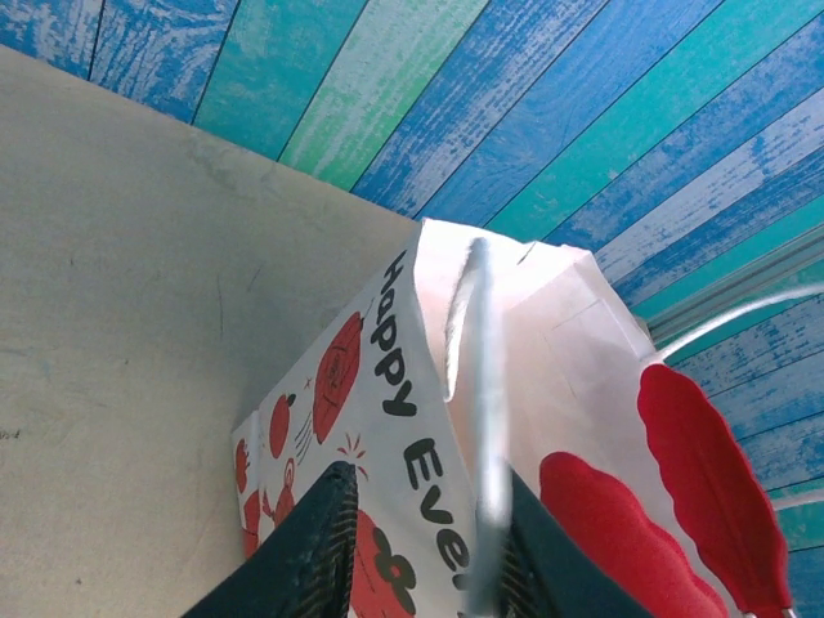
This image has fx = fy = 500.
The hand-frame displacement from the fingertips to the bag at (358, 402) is 2.3 cm to the left, 4.9 cm down and 9.0 cm forward.
